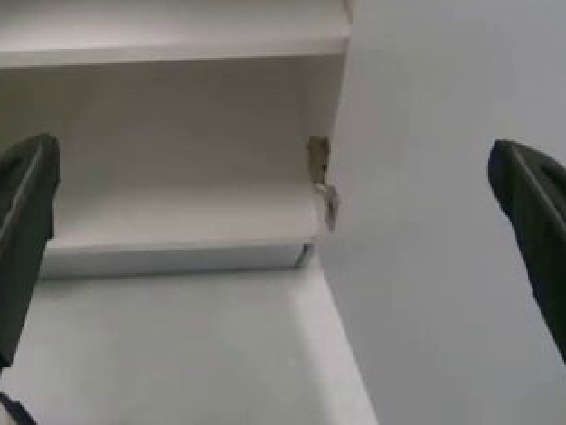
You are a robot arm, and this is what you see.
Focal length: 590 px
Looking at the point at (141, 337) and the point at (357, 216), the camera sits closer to the point at (357, 216).
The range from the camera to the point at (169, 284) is 77.6 centimeters.
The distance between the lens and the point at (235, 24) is 49.5 centimeters.
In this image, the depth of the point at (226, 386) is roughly 70.9 centimeters.
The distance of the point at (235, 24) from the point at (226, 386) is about 42.3 centimeters.
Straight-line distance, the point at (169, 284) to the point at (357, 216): 31.3 centimeters.
